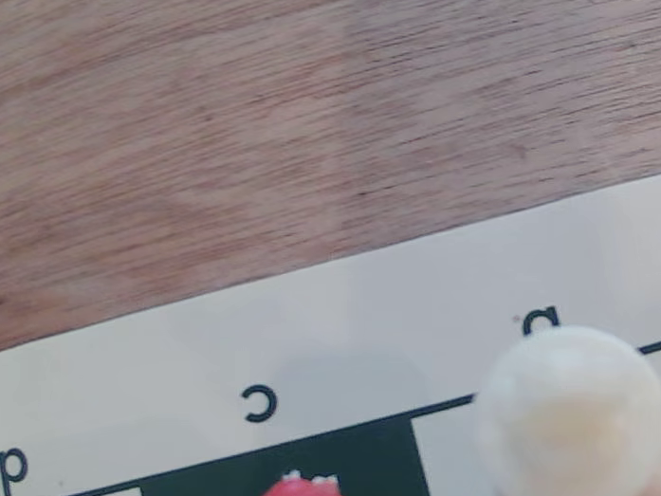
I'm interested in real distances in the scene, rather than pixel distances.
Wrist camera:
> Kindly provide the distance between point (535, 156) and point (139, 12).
66 mm
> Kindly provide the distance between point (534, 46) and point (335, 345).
51 mm
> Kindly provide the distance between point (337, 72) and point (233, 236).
28 mm
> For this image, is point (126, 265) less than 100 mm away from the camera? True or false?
False
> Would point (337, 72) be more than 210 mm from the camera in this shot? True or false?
False
